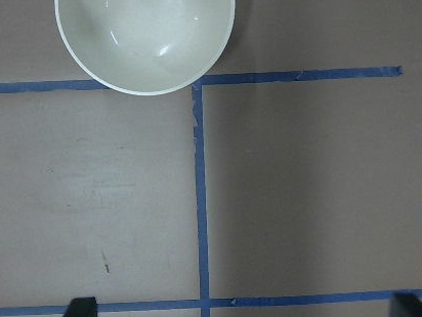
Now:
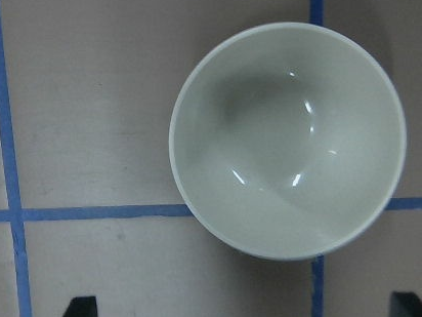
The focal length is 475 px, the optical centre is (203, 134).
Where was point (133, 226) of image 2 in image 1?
[49, 98]
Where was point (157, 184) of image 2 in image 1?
[66, 63]
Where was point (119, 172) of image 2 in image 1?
[36, 54]
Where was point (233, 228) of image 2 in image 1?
[114, 82]
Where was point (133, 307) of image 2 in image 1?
[51, 166]
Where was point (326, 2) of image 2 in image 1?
out of view
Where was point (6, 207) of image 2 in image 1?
out of view
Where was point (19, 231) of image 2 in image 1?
out of view
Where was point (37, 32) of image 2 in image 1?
out of view
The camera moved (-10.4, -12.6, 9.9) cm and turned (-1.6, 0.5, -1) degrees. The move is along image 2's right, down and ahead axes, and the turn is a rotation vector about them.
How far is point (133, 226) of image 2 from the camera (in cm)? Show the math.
Match in image 1: (49, 98)
Lens distortion: small
Corrected for the turn = (49, 98) rotated by (1.6, -0.5, 1) degrees = (45, 82)
Shift in y = 82 - 226 = -144 px
Pixels from centre = 82 - 134 = -52 px
Depth = (focal length * move down - pixels from centre * move ahead) / shift = (475 * (-12.6) - (-52) * 9.9) / (-144) = (-5985 - (-514.8)) / (-144) = -5470.2 / (-144) = 38.0 cm
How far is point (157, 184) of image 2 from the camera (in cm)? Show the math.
Match in image 1: (66, 63)
Lens distortion: small
Corrected for the turn = (66, 63) rotated by (1.6, -0.5, 1) degrees = (62, 47)
Shift in y = 47 - 184 = -137 px
Pixels from centre = 47 - 134 = -87 px
Depth = (focal length * move down - pixels from centre * move ahead) / shift = (475 * (-12.6) - (-87) * 9.9) / (-137) = (-5985 - (-861.3)) / (-137) = -5123.7 / (-137) = 37.4 cm
